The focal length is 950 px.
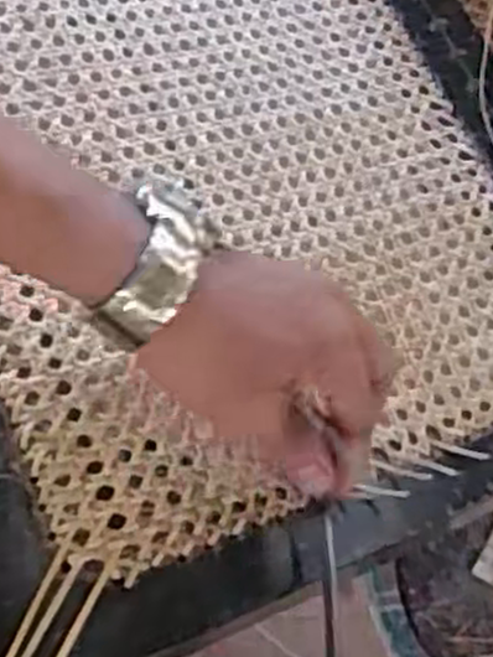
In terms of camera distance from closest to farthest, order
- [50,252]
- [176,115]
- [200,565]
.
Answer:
[50,252], [200,565], [176,115]

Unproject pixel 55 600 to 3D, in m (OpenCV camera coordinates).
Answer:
(-0.076, 0.108, 0.396)

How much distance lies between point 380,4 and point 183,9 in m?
0.131

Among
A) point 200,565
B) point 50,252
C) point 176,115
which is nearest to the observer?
point 50,252

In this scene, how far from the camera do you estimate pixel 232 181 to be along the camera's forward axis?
1.671ft

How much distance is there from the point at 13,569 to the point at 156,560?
2.29 inches

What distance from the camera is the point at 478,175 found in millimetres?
554

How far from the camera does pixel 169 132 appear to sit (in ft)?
1.671

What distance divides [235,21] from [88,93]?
111mm

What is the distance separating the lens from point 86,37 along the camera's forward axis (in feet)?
1.711

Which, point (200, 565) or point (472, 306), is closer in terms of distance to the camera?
point (200, 565)

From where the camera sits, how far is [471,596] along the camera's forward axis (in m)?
0.905

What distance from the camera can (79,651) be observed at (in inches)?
15.17

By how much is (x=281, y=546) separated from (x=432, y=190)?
23.3 cm

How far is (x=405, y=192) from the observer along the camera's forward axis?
0.540m

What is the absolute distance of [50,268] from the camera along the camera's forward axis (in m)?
0.368

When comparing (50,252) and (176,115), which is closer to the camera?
(50,252)

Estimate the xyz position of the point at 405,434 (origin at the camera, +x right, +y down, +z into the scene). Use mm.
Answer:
(83, 54, 489)

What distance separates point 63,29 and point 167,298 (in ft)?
0.747

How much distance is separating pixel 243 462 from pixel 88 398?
0.075 meters

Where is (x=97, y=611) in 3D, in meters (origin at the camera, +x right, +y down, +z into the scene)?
(-0.059, 0.112, 0.393)

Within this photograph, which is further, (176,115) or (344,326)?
(176,115)

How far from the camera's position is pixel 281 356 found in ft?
1.270
